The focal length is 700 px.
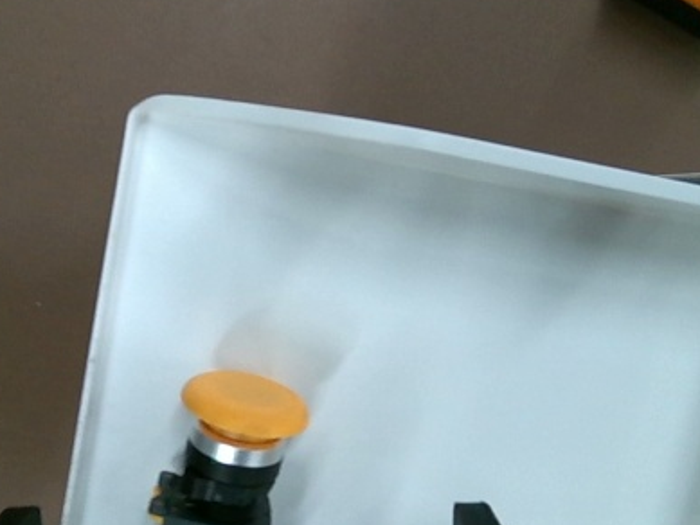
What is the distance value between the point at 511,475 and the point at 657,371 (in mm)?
61

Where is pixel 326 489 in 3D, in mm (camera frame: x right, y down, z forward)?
(-8, 77, 236)

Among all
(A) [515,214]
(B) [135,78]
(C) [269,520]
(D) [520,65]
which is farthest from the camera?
(D) [520,65]

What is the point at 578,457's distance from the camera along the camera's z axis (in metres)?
0.245

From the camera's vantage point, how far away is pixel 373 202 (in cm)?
22.3

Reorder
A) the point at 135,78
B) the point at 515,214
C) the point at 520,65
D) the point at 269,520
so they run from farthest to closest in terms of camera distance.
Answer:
the point at 520,65
the point at 135,78
the point at 515,214
the point at 269,520

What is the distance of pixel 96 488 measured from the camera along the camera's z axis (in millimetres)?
222

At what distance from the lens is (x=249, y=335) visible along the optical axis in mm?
223

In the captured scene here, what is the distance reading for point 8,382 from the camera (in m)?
0.420

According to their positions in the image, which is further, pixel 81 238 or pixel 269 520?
pixel 81 238

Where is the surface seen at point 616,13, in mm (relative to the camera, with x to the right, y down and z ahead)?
(163, -153, 441)

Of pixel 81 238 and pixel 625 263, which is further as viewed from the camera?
pixel 81 238

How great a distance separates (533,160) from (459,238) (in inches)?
2.44

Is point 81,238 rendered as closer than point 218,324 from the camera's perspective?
No

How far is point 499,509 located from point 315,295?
100mm

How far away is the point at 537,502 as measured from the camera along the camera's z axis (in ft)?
0.807

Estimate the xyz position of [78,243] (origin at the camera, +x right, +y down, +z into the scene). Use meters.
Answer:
(-0.167, -0.012, 0.415)

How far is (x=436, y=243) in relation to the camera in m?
0.228

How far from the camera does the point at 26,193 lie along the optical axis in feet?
1.333

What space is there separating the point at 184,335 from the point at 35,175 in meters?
0.244

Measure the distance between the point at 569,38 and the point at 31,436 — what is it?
0.419 meters

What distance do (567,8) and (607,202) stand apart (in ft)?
0.829

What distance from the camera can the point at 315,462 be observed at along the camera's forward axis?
23.4cm
